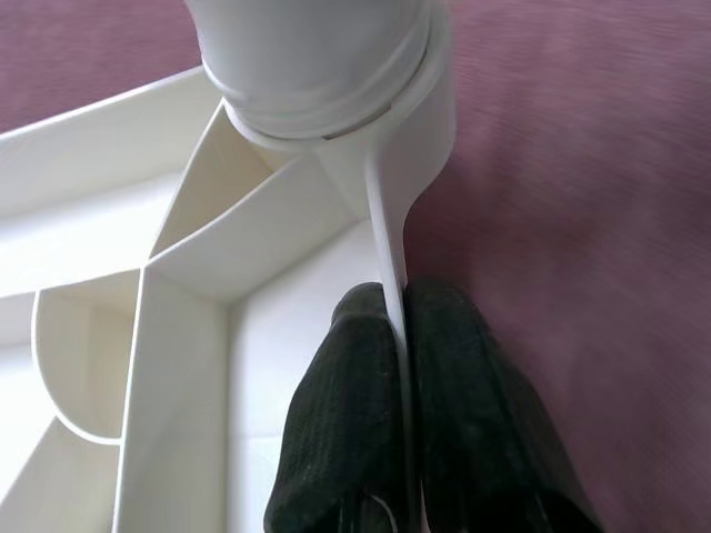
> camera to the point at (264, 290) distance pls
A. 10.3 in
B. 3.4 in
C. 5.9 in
C
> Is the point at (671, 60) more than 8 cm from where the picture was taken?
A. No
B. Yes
B
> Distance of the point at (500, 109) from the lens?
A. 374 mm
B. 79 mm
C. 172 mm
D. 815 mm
C
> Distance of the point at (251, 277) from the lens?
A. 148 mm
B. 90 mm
A
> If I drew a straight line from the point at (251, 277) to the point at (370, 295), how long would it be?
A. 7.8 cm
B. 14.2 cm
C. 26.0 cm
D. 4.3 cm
A
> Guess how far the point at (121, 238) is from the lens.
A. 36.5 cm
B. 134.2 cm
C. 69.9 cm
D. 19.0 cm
D
